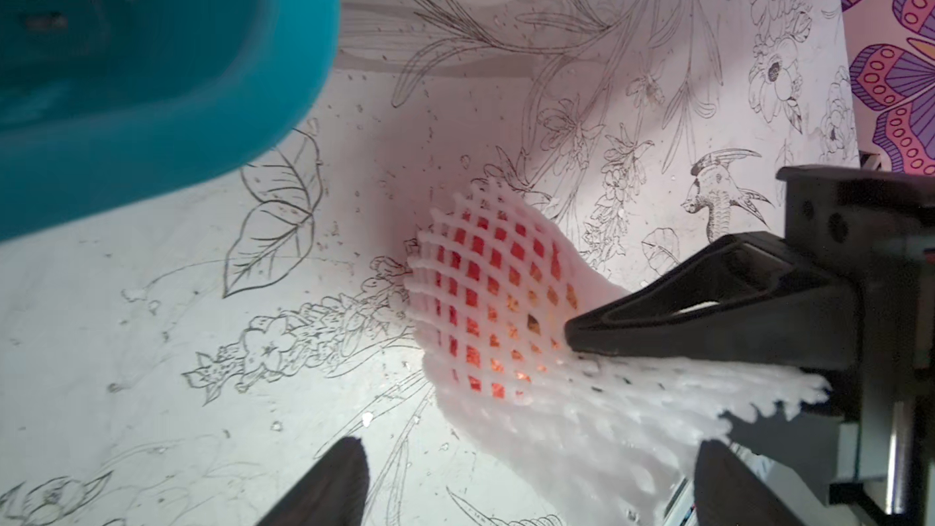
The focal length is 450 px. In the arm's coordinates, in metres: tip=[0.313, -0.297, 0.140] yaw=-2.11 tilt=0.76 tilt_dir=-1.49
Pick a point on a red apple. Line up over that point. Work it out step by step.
Red apple: pixel (471, 239)
Going straight down, the gripper lands at: (356, 322)
Error right in the image ≈ 0.031 m
Error up in the image ≈ 0.036 m
Image right, in the arm's axes = (cos(yaw), sin(yaw)) = (cos(-2.11), sin(-2.11)) = (-0.513, -0.858)
Image up, in the arm's axes = (-sin(yaw), cos(yaw)) = (0.858, -0.513)
Move = error right × image right + error up × image up = 0.031 × (-0.513, -0.858) + 0.036 × (0.858, -0.513) = (0.015, -0.045) m
Target = tip + move = (0.313, -0.297) + (0.015, -0.045) = (0.328, -0.342) m
Distance to move = √(0.015² + (-0.045)²) = 0.047 m
Already lined up (within 0.02 m)? 0.047 ≥ 0.02, so no
